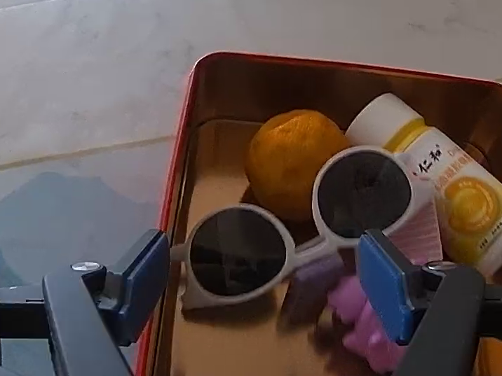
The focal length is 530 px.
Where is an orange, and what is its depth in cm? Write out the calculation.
Location: (294, 159)
Opposite edges: (250, 140), (317, 174)
Size in pixels = sqrt((317 - 250)^2 + (174 - 140)^2) = 75 px
Physical size ≈ 3.5 cm
Depth = focal length * physical size / size in pixels = 530 * 3.5 / 75 = 24.7 cm
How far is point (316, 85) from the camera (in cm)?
27.1
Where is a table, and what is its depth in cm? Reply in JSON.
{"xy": [24, 82], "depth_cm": 31.7}
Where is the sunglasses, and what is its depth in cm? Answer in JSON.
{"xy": [361, 195], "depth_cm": 22.3}
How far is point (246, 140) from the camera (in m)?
0.293
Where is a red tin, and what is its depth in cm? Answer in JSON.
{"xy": [177, 152], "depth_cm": 21.8}
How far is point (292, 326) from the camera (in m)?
0.228
